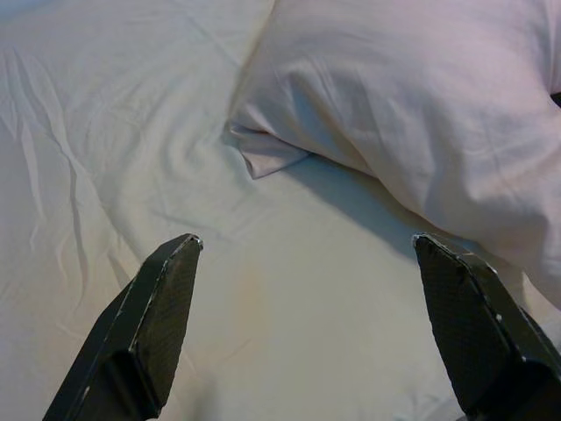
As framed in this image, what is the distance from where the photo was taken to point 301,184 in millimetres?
379

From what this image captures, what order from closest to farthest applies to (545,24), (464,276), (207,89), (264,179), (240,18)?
(464,276), (545,24), (264,179), (207,89), (240,18)

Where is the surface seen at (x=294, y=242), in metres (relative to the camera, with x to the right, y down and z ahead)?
(0.012, 0.030, 0.346)

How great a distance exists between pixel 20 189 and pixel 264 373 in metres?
0.366

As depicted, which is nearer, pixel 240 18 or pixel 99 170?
pixel 99 170

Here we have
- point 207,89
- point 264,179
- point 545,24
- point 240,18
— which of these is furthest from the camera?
point 240,18

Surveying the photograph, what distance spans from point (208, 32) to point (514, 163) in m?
0.490

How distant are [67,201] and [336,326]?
333mm

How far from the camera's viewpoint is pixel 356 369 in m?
0.283

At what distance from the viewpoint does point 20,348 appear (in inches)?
12.59

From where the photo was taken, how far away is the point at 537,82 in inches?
11.32

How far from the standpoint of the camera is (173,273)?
0.288 ft

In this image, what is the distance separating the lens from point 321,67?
0.324 metres

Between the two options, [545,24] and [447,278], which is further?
[545,24]

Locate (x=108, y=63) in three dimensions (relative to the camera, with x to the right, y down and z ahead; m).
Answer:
(-0.274, -0.233, 0.559)

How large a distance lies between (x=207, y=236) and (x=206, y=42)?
347 mm

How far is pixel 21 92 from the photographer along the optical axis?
54.0 centimetres

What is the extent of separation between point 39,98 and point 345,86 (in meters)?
0.468

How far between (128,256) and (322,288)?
0.198 metres

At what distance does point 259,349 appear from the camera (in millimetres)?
299

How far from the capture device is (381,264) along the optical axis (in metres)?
0.322

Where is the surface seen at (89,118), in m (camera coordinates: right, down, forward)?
(-0.265, -0.128, 0.490)

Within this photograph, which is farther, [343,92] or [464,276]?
[343,92]
